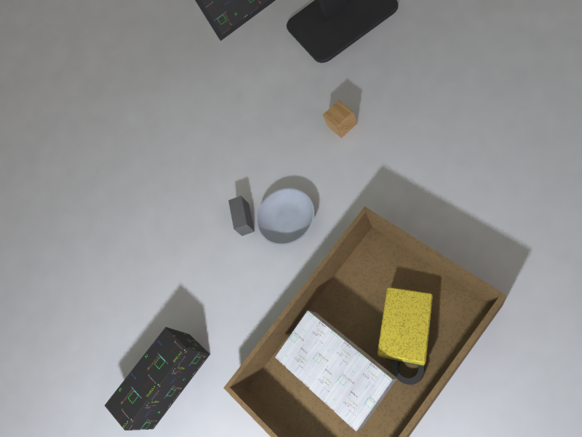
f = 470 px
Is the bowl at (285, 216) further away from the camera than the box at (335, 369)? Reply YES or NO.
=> YES.
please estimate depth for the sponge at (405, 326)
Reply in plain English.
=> The sponge at (405, 326) appears at a camera distance of 29.2in.
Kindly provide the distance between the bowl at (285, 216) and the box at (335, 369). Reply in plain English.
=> As the crow flies, the bowl at (285, 216) to the box at (335, 369) is 12.6in.
